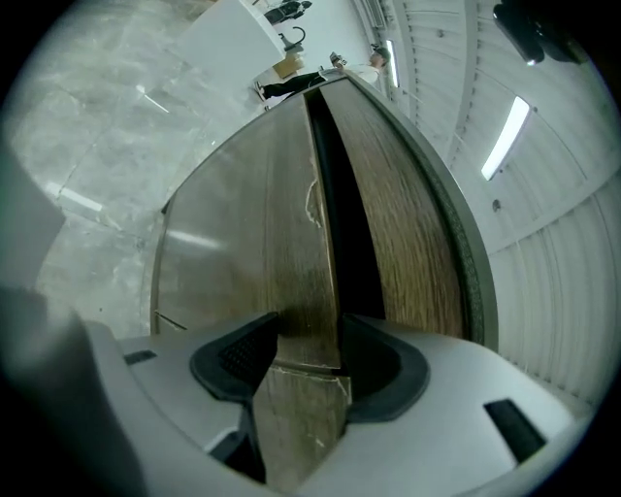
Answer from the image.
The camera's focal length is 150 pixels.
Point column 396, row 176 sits 8.8 centimetres from the camera.
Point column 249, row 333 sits 6.3 centimetres from the camera.
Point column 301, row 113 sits 15.7 centimetres from the camera.
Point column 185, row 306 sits 15.5 centimetres from the camera.
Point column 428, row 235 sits 7.2 centimetres from the camera.
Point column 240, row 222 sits 14.6 centimetres from the camera.
